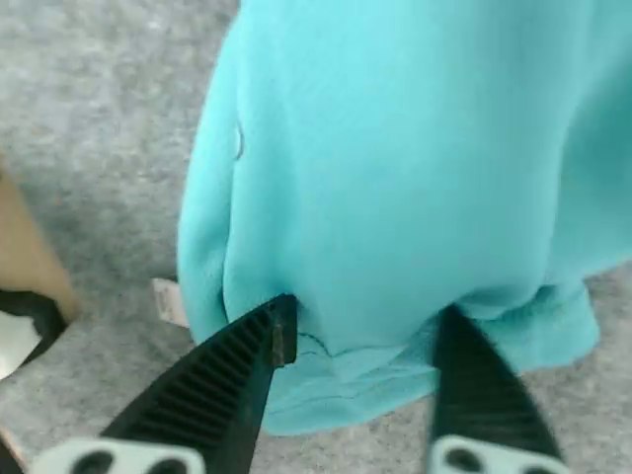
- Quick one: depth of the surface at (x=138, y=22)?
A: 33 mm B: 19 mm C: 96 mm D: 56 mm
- C
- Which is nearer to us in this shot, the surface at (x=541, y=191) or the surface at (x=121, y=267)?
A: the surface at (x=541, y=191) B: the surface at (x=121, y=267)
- A
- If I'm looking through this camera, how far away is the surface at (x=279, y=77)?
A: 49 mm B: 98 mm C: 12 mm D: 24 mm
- B
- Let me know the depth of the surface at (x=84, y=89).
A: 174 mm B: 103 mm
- B
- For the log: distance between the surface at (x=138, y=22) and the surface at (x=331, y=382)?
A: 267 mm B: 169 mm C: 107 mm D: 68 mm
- C
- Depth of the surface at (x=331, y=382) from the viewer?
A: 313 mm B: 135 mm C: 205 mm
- B
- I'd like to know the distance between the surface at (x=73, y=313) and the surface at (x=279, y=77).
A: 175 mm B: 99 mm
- B
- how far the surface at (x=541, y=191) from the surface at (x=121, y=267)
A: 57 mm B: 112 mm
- B
